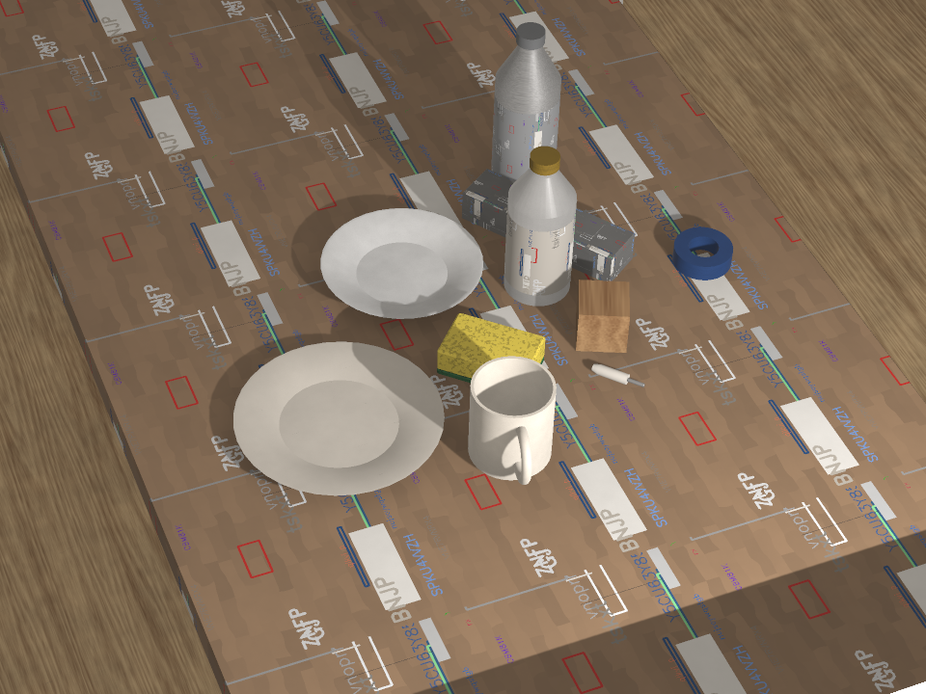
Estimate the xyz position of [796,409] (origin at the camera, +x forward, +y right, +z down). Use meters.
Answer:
(2.178, 0.328, 0.061)

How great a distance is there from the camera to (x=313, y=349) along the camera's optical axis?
2.20 meters

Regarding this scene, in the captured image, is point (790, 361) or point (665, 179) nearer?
point (790, 361)

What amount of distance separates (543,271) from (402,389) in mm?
196

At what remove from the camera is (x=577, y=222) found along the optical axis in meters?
2.31

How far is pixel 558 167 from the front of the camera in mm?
2175

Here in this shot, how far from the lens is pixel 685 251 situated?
7.576 ft

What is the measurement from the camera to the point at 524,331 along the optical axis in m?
2.20

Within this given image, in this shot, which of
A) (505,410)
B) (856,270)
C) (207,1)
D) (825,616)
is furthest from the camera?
(856,270)

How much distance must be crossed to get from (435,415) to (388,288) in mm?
194

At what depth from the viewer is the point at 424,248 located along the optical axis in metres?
2.33

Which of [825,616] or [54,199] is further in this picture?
[54,199]

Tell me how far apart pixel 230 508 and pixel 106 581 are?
89.1cm

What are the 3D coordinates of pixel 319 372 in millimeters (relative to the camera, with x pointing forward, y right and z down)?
(2187, -142, 25)

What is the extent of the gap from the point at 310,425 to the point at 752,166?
156.8 cm

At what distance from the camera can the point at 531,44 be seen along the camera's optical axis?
2262 mm

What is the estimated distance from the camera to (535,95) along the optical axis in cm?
228.7
